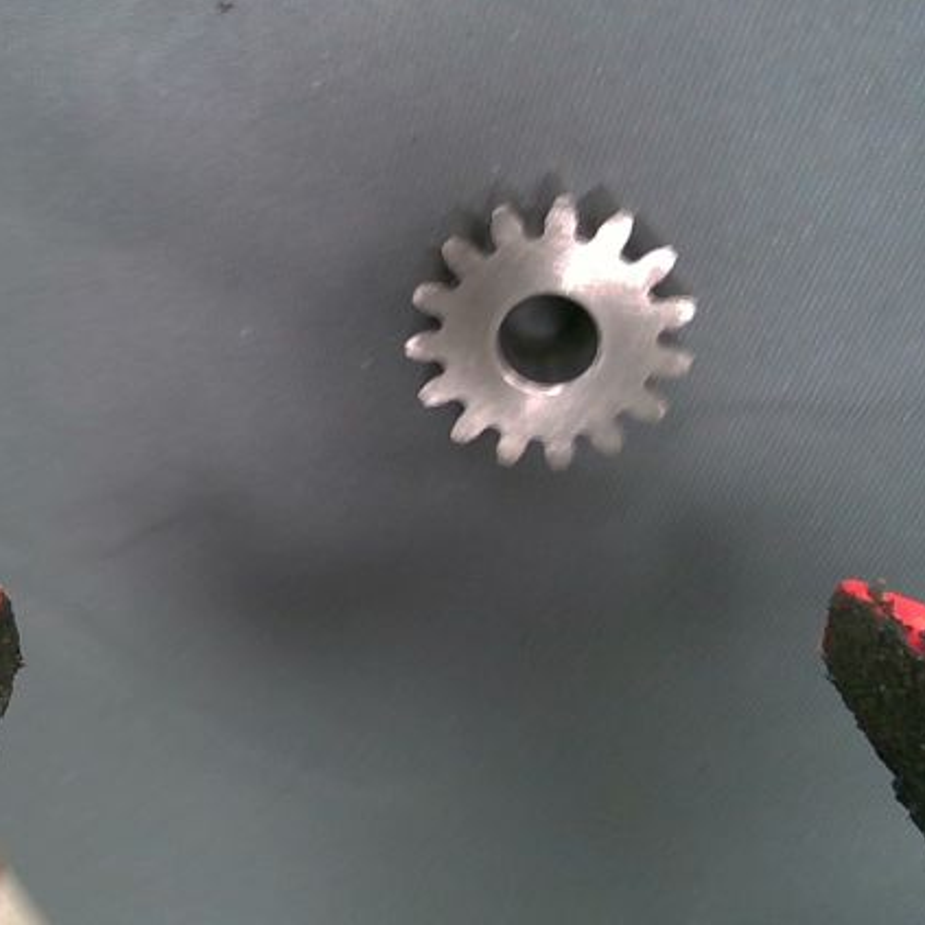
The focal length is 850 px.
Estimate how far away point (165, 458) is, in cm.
17.1
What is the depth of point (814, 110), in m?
0.125
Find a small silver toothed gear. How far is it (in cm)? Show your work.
Location: (569, 267)
Endpoints: (439, 365), (663, 297)
Size in pixels = √((663 - 439)² + (365 - 297)²) = 234 px
Actual size ≈ 3.2 cm
Distance from the camera = focal length × actual size / size in pixels = 850 × 3.2 / 234 = 11.6 cm
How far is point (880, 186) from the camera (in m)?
0.128
